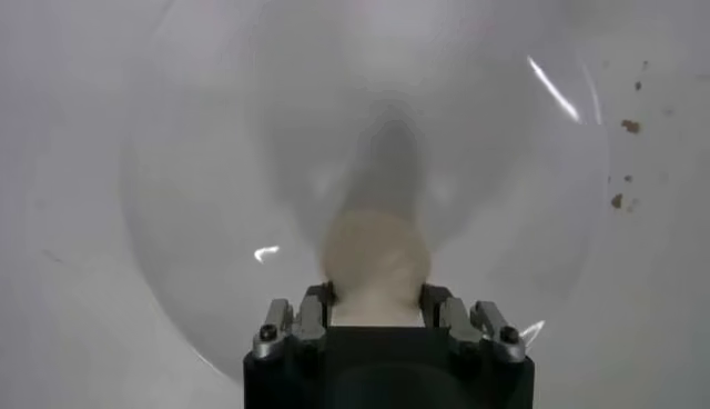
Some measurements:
Q1. Depth to the point at column 597, row 240, please.
A1. approximately 27.8 cm

Q2. What depth would a depth sensor at the camera report for the point at column 192, row 161?
A2. approximately 23.5 cm

Q3. Is the point at column 685, row 189 further away from the camera than the point at column 143, row 257?
A3. yep

